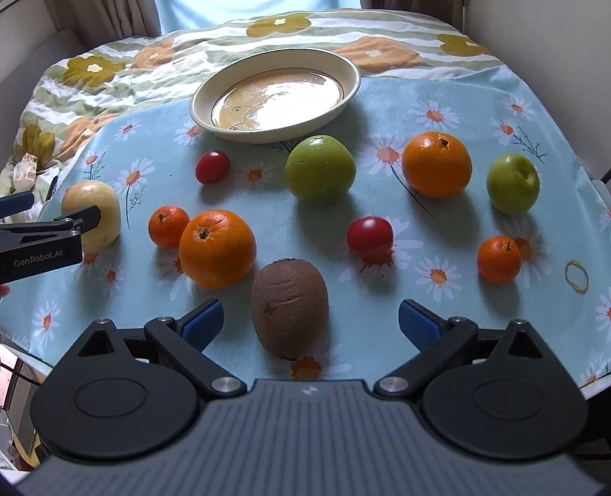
Work out how far the brown kiwi at <289, 288> is from the cream plate at <274, 95>. Give it in centimeters. A rough figure will do. Just the number. Answer: 26
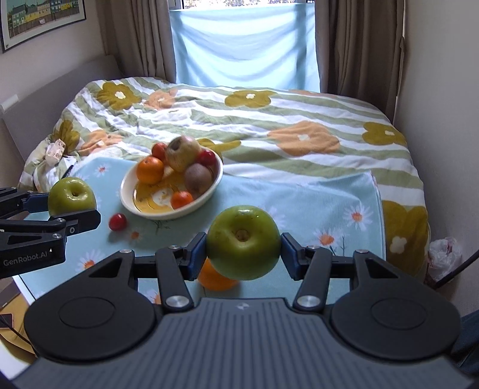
Work out how far the flower-patterned bedspread at <300, 137> is from the round green apple at <243, 241>. Give it in centimeters. A rough figure will do. Just the number. Answer: 78
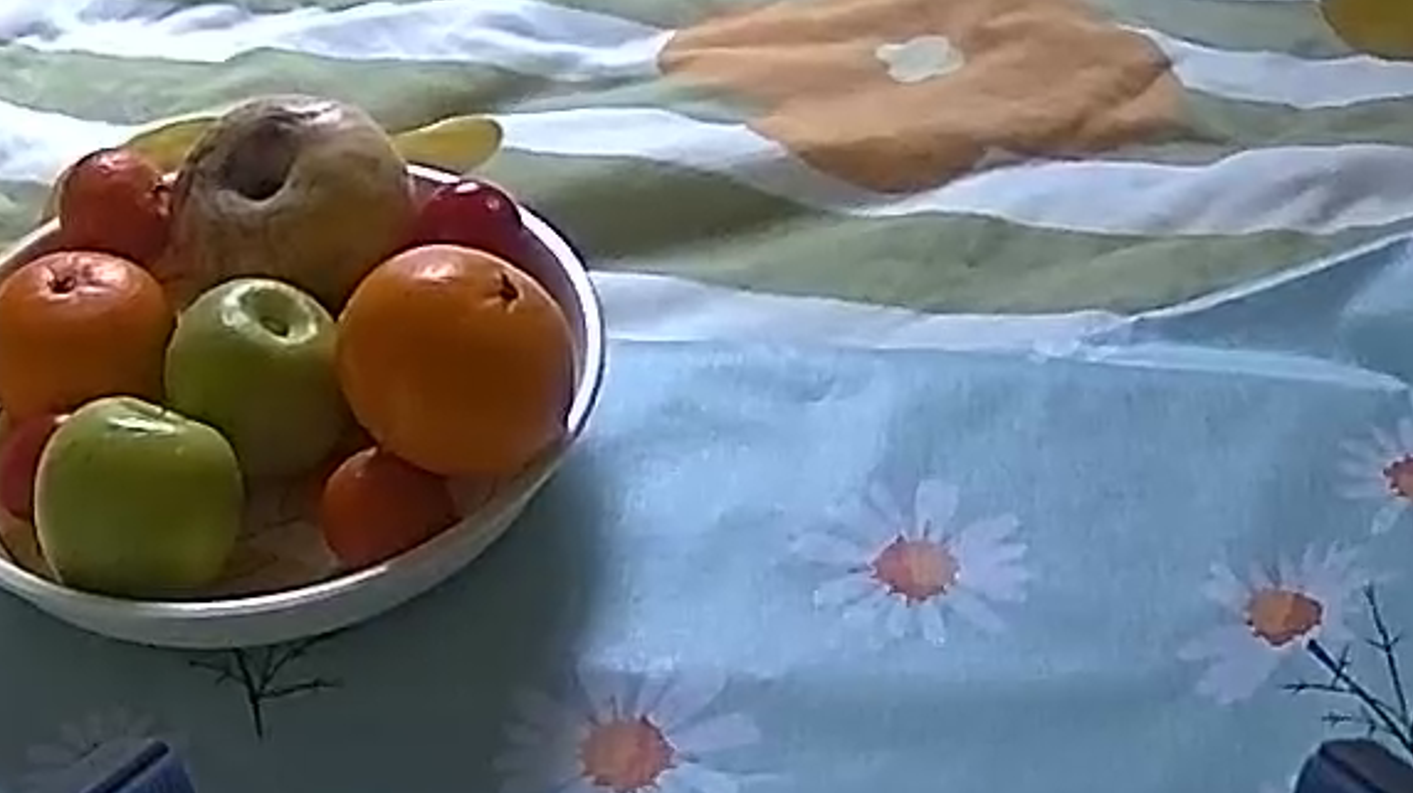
Work out how far the orange at <455, 352> is from the round green apple at <139, 495>. Give it in centimeters. A rough figure will do. Just the number. Answer: 9
